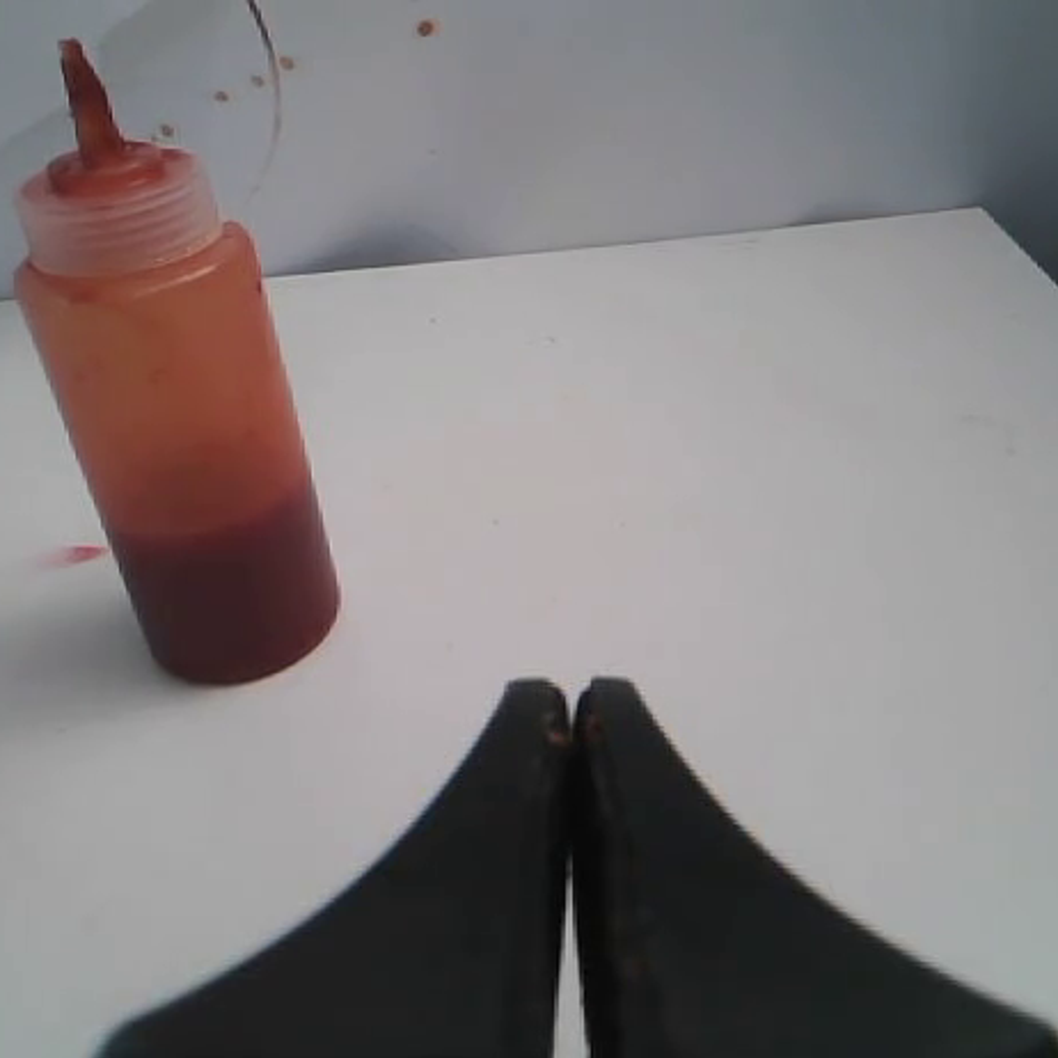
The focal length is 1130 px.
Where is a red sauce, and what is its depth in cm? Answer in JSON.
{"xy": [237, 601], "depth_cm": 38.1}
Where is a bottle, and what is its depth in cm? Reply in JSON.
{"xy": [138, 291], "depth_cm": 31.8}
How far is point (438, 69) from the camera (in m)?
0.656
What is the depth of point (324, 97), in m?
0.661
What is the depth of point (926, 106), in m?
0.665
